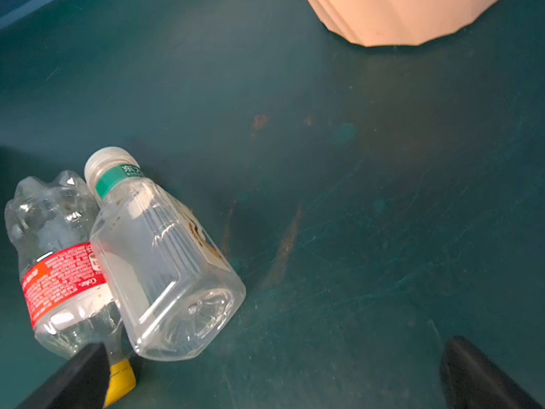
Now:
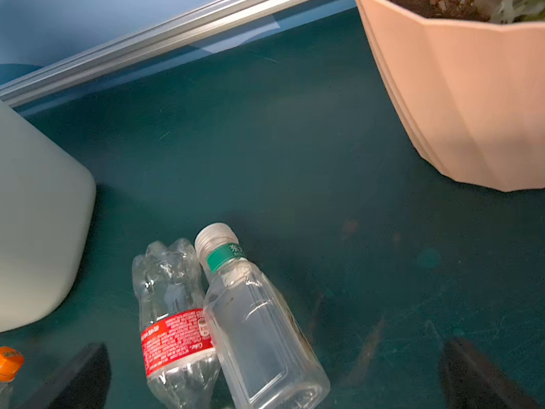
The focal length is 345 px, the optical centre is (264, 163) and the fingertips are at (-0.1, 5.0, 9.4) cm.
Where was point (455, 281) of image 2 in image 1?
[372, 151]
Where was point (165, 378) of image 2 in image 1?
[52, 326]
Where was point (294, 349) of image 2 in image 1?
[191, 255]
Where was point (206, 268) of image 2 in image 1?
[97, 197]
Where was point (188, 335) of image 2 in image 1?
[76, 272]
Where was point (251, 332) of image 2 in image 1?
[140, 248]
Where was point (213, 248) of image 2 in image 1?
[102, 173]
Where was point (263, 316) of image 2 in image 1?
[153, 225]
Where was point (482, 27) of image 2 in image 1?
out of view
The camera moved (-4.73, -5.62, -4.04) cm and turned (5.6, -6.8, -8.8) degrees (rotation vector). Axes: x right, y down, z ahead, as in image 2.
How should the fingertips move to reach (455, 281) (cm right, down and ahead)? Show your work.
Match in image 1: (372, 151)
Lens distortion: small, but non-square pixels can throw off triangulation
Depth by eye ≈ 26.1 cm
Right of the camera ≈ 14.5 cm
Down from the camera ≈ 8.4 cm
From the fingertips = (right, down, depth) - fingertips = (14.5, 8.4, 26.1) - (-0.1, 5.0, 9.4) = (14.6, 3.4, 16.7) cm
Would the fingertips close on that exact spot? no
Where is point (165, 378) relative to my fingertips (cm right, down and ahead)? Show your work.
Match in image 1: (52, 326)
Lens distortion: small
With the camera's turn undone = (52, 326) rotated by (-5.6, 6.8, 8.8) degrees = (73, 325)
Parallax in x = 73 - 165 = -92 px
Pixels from centre = 73 - 264 = -191 px
Depth = (focal length · move right - pixels from centre · move ahead) / parallax = (345 · (-4.73) - (-191) · (-4.04)) / (-92) = (-1631.85 - 771.64) / (-92) = -2403.49 / (-92) = 26.1 cm
Right of the camera ≈ -7.5 cm
Down from the camera ≈ 15.2 cm
From the fingertips = (right, down, depth) - fingertips = (-7.5, 15.2, 26.1) - (-0.1, 5.0, 9.4) = (-7.4, 10.2, 16.7) cm
Would the fingertips close on that exact spot? no
